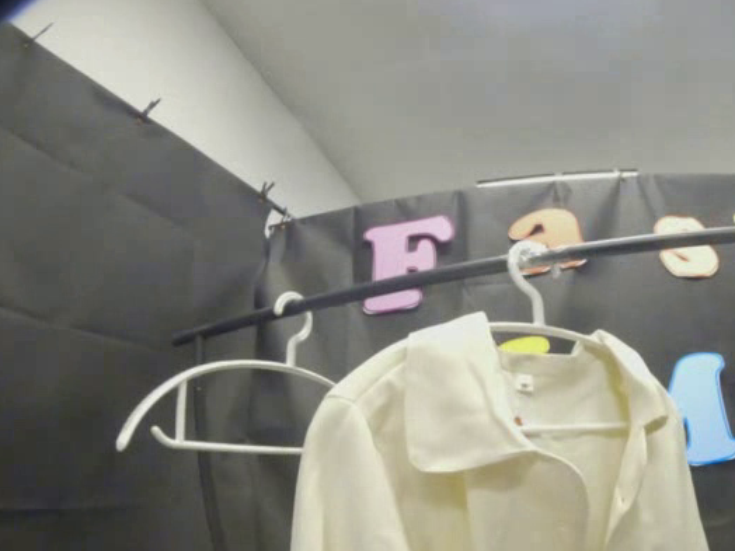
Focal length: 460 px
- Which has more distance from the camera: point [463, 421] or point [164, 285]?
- Point [164, 285] is farther.
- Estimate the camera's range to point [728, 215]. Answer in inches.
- Depth: 37.1 in.
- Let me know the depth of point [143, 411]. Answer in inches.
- Roughly 12.8 in from the viewpoint.
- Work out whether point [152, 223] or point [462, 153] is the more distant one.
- The farther one is point [462, 153].
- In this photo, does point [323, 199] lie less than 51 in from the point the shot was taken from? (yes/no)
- No
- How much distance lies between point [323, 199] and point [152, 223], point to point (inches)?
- 63.8 in or so.
